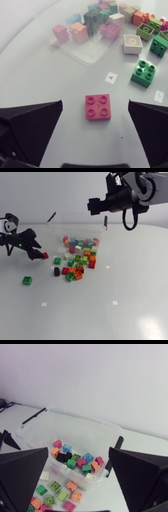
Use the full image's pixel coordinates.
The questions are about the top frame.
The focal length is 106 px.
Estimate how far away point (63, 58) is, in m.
0.200
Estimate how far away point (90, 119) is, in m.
0.126
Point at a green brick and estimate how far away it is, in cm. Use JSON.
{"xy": [144, 73], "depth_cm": 14.4}
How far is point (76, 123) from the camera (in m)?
0.139
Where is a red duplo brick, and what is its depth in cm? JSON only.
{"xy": [98, 107], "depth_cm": 12.8}
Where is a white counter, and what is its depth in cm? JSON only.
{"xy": [34, 79], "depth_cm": 18.3}
